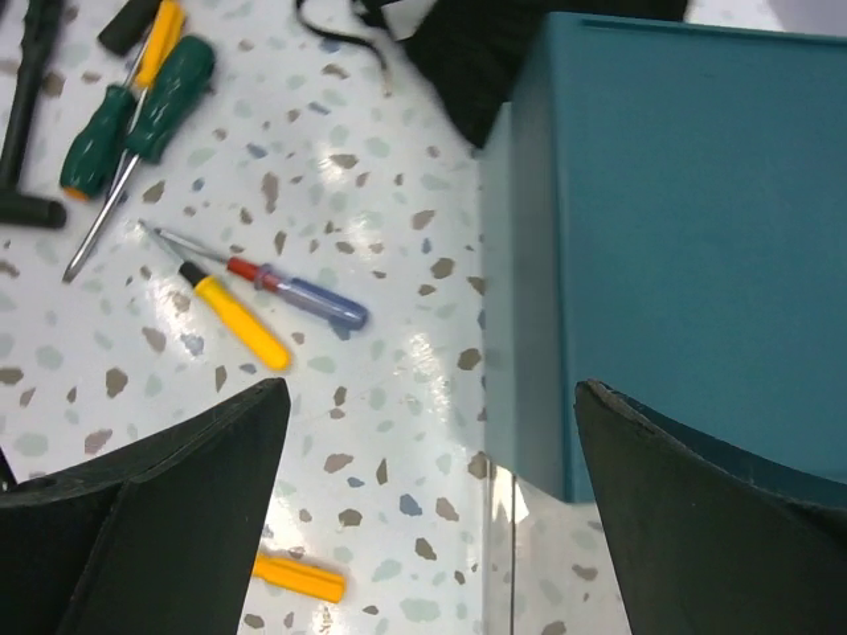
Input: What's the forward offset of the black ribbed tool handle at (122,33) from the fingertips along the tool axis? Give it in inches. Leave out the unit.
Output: 12.7
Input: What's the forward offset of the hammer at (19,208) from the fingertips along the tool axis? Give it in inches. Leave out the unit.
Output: 7.8
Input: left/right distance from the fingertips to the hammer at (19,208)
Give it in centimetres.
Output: 27.6 to the left
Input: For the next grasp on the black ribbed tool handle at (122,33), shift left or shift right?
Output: left
